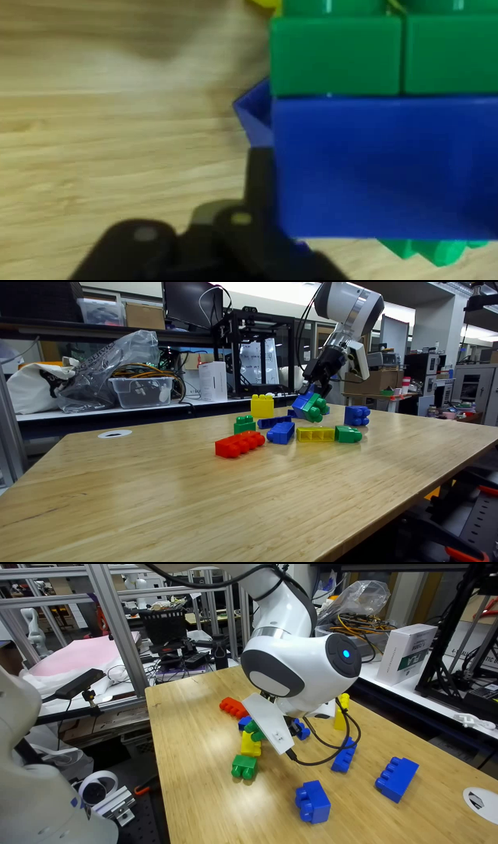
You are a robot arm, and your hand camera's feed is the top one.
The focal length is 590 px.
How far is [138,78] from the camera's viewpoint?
0.726 feet

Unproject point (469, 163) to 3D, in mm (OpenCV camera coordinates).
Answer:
(55, 6, 144)

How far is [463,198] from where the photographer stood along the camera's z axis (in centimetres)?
14.7

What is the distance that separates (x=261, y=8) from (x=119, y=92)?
0.065 m

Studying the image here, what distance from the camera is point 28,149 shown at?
0.685 feet

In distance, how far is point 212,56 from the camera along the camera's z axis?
235 millimetres

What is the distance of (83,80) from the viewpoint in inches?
8.22

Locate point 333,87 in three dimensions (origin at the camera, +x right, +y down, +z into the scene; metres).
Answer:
(0.021, -0.013, 0.145)

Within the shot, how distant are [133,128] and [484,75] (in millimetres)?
136

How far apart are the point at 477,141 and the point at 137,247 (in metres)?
0.084

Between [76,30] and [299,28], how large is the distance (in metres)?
0.090

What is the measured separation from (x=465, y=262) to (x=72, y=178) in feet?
1.192

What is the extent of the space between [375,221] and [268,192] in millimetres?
34

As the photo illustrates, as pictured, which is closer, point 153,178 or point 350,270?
point 153,178

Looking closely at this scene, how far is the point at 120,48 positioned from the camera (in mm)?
211

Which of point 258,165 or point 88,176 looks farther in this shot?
point 88,176

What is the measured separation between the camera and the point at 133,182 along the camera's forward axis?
0.242m

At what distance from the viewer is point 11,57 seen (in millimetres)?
191

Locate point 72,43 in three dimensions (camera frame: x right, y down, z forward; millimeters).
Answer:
(-58, -32, 200)

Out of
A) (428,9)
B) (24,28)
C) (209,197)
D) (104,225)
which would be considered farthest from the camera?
(209,197)

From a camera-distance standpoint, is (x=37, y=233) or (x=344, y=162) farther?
(x=37, y=233)

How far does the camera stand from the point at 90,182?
9.07 inches

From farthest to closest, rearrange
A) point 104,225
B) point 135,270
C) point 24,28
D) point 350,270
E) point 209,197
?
1. point 350,270
2. point 209,197
3. point 104,225
4. point 24,28
5. point 135,270
